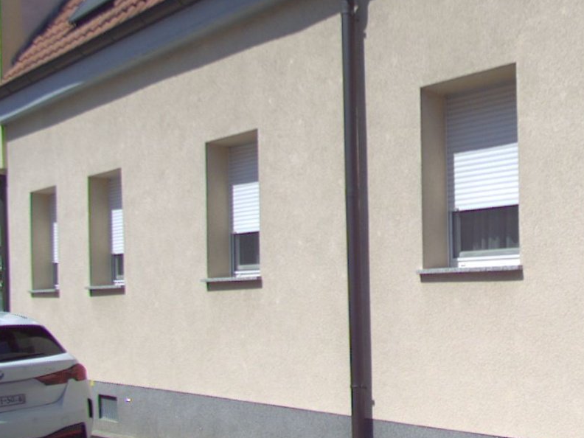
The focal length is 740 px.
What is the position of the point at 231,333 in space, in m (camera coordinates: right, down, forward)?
(-0.53, 1.01, 6.83)

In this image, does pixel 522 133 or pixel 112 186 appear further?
pixel 112 186

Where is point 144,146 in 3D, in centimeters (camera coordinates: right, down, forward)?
(-147, -71, 819)

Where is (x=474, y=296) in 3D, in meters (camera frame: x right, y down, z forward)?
(1.19, 0.49, 4.70)

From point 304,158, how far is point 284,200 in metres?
0.42

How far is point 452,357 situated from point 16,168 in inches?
308

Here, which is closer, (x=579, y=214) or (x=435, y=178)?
(x=579, y=214)

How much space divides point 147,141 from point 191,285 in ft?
5.43

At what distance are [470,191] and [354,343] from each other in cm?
139

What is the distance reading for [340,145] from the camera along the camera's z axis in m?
5.83

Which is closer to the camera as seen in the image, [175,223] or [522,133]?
[522,133]

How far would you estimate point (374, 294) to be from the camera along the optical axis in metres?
5.44

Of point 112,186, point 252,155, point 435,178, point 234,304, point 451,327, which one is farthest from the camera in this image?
point 112,186

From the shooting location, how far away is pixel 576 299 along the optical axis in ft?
13.5

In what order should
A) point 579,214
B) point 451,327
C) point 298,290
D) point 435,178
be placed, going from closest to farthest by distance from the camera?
point 579,214 → point 451,327 → point 435,178 → point 298,290

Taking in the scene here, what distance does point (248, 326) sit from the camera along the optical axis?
6.65 meters

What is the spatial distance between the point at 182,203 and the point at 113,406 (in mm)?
2566

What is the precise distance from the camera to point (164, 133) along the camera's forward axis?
7990mm

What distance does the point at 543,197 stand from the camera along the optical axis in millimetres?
4320

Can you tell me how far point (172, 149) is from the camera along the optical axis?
306 inches

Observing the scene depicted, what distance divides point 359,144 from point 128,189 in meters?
3.61

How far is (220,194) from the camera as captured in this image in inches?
291

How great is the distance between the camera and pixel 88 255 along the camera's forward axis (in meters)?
9.24
